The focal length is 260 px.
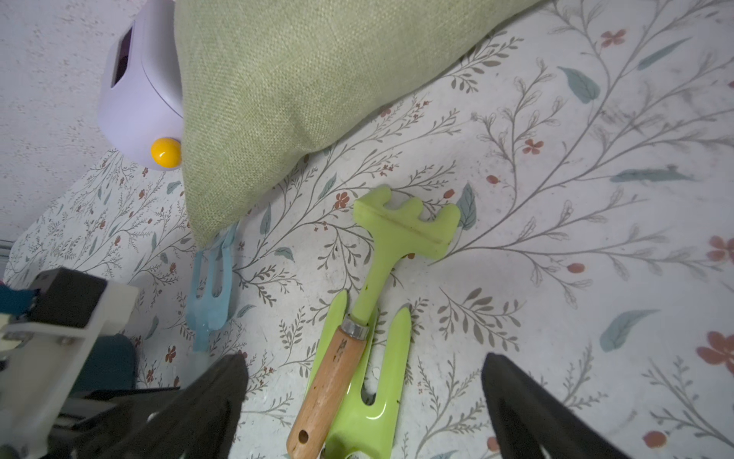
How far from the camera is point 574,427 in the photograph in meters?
0.062

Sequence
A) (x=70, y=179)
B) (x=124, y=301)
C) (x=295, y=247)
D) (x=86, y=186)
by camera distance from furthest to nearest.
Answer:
(x=70, y=179), (x=86, y=186), (x=295, y=247), (x=124, y=301)

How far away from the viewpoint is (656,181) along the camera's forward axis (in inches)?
5.80

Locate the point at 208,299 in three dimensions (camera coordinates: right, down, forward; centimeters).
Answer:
(-16.3, 7.3, 27.0)

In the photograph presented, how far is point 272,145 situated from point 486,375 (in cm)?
16.7

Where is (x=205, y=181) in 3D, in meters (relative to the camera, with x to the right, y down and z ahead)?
(-0.111, -0.028, 0.179)

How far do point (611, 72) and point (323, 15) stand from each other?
0.192 metres

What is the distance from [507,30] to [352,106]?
0.499ft

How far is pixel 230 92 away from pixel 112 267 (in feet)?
1.308

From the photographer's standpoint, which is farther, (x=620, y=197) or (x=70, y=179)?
(x=70, y=179)

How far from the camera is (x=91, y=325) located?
0.512ft

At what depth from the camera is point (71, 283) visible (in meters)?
0.158

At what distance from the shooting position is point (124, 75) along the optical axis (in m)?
0.274

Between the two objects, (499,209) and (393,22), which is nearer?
(393,22)

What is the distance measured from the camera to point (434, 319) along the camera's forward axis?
177 mm

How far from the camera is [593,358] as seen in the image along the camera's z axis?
13.8 cm

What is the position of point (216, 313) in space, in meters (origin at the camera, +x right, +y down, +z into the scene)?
(-0.148, 0.084, 0.258)

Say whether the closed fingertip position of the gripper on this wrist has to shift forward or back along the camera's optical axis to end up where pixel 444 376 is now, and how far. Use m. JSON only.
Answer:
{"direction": "forward", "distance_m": 0.071}

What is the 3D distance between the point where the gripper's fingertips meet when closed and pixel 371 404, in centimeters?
10.9

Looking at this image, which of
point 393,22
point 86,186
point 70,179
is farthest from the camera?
point 70,179

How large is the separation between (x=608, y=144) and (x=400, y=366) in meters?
0.188

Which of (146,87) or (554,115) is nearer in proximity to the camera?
(554,115)

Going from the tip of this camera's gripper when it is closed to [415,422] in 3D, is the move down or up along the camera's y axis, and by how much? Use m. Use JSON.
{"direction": "down", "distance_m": 0.069}

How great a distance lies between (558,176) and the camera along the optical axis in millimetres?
169

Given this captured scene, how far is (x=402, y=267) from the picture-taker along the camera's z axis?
19.7cm

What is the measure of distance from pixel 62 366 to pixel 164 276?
19.7 cm

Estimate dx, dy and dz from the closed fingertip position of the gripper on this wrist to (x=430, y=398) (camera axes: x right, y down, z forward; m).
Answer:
(0.043, 0.054, 0.071)
